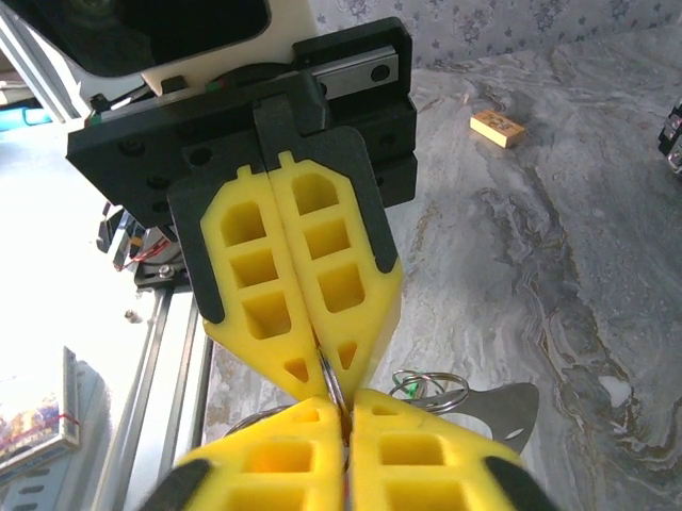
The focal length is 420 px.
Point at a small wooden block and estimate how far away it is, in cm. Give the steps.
Pixel: (488, 122)
Edge pixels: (473, 115), (518, 140)
Size in pixels = sqrt((518 - 473)^2 + (140 - 115)^2) = 51 px
Physical size: about 6.3 cm
Distance = focal length * physical size / size in pixels = 420 * 6.3 / 51 = 51.9 cm
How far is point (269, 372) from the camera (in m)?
0.099
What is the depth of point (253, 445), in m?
0.070
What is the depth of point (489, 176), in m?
0.446
